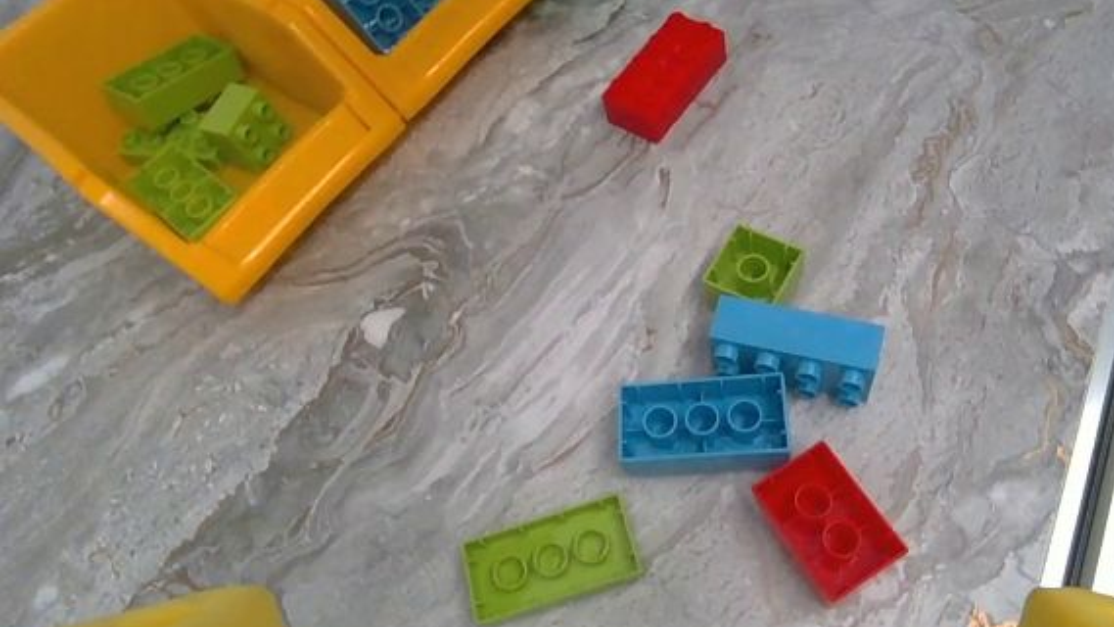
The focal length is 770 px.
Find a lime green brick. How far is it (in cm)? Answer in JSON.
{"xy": [241, 126], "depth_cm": 38.7}
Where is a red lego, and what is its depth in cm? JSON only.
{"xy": [825, 518], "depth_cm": 26.8}
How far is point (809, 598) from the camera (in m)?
0.277
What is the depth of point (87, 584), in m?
0.323
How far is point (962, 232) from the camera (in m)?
0.332
